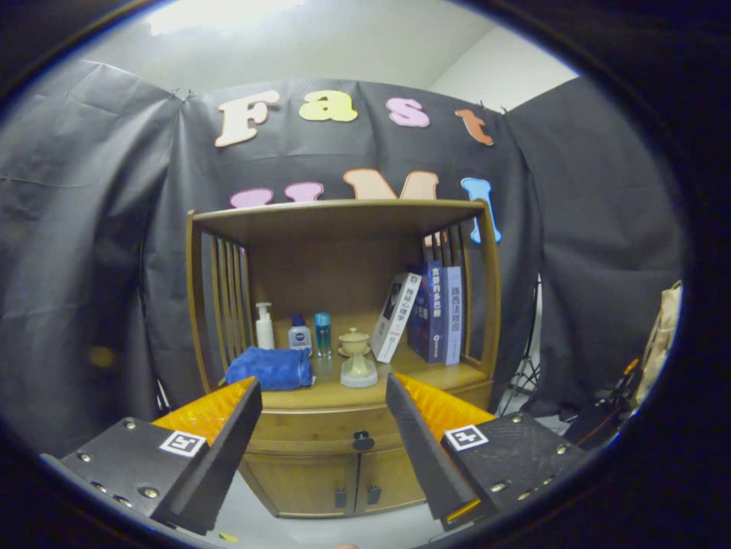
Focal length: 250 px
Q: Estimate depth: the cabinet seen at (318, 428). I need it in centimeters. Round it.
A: 35 centimeters
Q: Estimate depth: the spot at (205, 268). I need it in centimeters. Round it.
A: 62 centimeters
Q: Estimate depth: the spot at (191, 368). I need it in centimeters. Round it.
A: 60 centimeters
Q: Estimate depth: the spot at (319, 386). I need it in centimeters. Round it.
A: 45 centimeters
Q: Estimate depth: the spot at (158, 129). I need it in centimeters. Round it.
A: 53 centimeters
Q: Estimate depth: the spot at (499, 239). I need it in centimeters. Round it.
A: 92 centimeters
